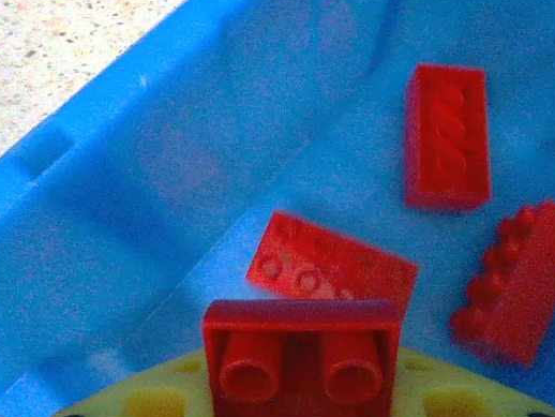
Operator: What's the camera depth reading for the red brick @ column 301, row 382 (cm)?
Robot: About 7.2 centimetres.
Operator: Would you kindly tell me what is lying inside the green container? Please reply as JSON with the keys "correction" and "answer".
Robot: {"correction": "The container is blue, not green.", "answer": "Red toy bricks are lying inside it."}
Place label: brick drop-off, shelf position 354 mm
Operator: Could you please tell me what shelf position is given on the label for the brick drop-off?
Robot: The shelf position given for the brick drop-off is 354 mm.
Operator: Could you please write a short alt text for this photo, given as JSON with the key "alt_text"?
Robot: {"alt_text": "A view from a gripper above a blue plastic container with several red toy bricks."}
Operator: Checking: how far is point column 241, row 321 from my camera right now (cm)?
Robot: About 6.8 centimetres.
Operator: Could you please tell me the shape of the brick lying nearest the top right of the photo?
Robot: A rectangular block
Operator: Is the gap between the camera and point column 136, row 116 smaller than 20 centimetres?
Robot: Yes.
Operator: How far off is point column 282, row 92 from whoever took this picture (cm)?
Robot: About 14.9 centimetres.
